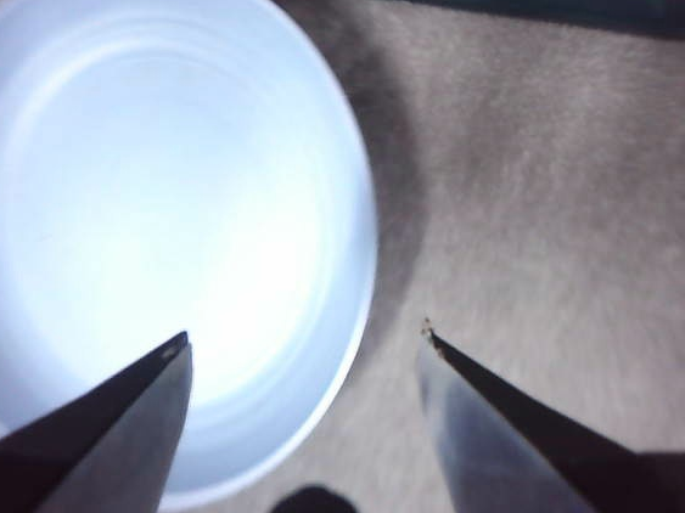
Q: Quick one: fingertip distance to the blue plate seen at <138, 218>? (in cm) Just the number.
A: 13.0
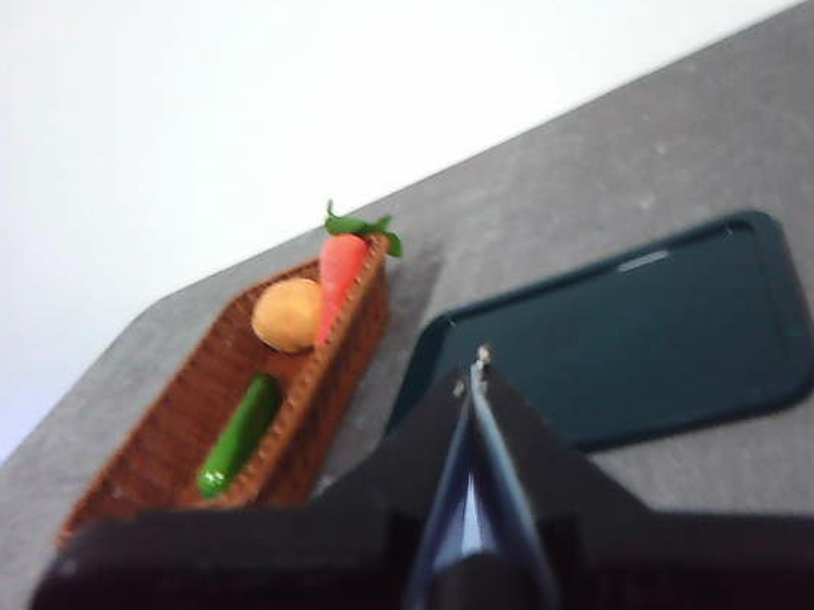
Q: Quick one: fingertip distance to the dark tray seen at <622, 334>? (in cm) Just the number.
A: 30.3
